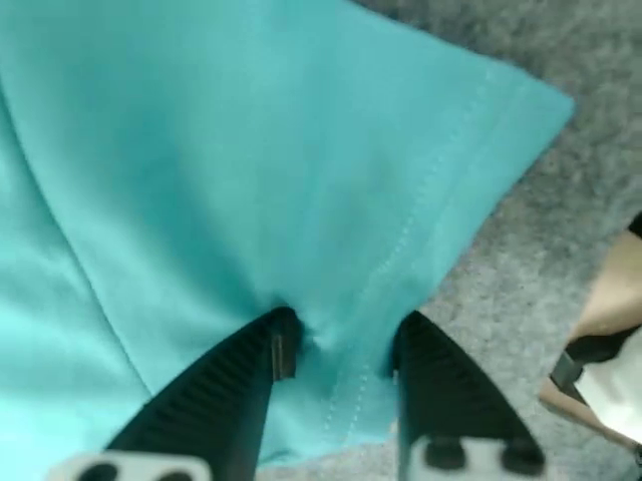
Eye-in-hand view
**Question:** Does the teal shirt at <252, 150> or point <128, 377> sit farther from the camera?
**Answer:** Farther: point <128, 377>

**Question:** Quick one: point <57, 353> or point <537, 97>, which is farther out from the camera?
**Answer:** Point <57, 353>, I'd say.

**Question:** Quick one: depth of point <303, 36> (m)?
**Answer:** Estimated at 0.086m.

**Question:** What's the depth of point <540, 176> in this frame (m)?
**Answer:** Roughly 0.104m from the viewpoint.

